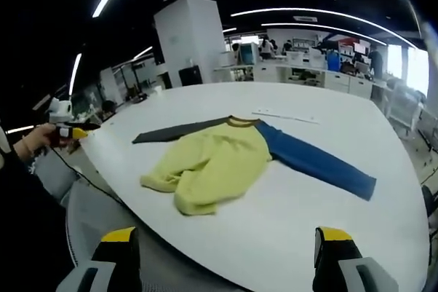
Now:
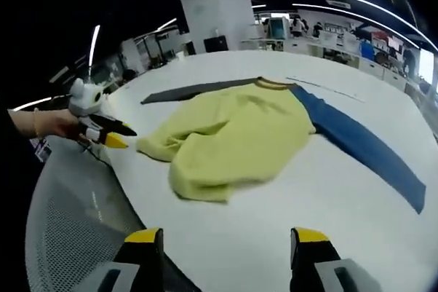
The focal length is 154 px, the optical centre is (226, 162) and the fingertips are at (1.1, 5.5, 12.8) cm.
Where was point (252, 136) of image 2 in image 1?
[227, 169]
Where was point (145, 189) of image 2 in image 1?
[156, 213]
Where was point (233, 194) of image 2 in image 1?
[218, 208]
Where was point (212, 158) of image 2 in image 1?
[203, 186]
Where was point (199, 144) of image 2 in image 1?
[192, 178]
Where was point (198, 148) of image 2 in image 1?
[191, 181]
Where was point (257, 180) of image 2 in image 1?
[233, 197]
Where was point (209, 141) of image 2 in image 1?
[198, 175]
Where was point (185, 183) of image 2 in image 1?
[187, 205]
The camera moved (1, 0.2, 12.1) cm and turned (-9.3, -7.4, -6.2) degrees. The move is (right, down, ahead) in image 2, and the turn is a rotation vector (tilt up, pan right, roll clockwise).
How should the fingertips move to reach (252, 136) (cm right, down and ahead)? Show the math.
Same point in image 1: (227, 169)
Lens distortion: small
Corrected for the turn = (227, 169) rotated by (9.3, 7.4, 6.2) degrees = (248, 145)
Shift in y = 145 − 136 = 9 px, too small to triangulate
Depth ≈ 26.9 cm
Right of the camera ≈ 4.6 cm
Down from the camera ≈ -4.7 cm
Offset = (right, down, depth) − fingertips = (4.6, -4.7, 26.9) − (1.1, 5.5, 12.8) = (3.5, -10.2, 14.1) cm
Between the fingers? no
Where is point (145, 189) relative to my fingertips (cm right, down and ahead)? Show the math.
Same point in image 1: (156, 213)
Lens distortion: noticeable, but triangulation still works here
Corrected for the turn = (156, 213) rotated by (9.3, 7.4, 6.2) degrees = (177, 179)
Shift in x = 177 − 145 = 32 px
Pixels from centre = 177 − 226 = -49 px
Depth = (focal length × move right − pixels from centre × move ahead) ÷ shift = (154 × 1 − (-49) × 12.1) ÷ 32 = (154 − (-592.9)) ÷ 32 = 746.9 ÷ 32 = 23.3 cm
Right of the camera ≈ -13.7 cm
Down from the camera ≈ 4.5 cm
Offset = (right, down, depth) − fingertips = (-13.7, 4.5, 23.3) − (1.1, 5.5, 12.8) = (-14.8, -1.0, 10.5) cm
Between the fingers? no
